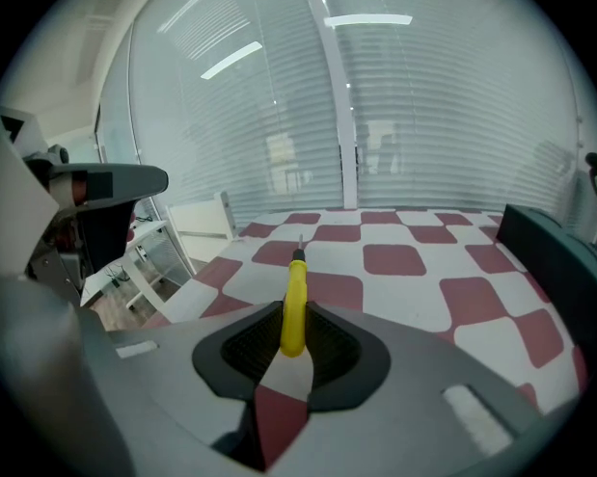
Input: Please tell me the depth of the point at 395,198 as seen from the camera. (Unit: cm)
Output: 31.4 cm
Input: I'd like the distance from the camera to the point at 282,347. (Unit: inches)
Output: 3.5 in
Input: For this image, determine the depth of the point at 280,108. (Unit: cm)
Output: 27.9 cm
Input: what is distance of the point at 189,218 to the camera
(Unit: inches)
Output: 16.1 in
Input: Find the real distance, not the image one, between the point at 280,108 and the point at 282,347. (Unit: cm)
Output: 43.6 cm
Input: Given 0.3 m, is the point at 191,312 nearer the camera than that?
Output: yes
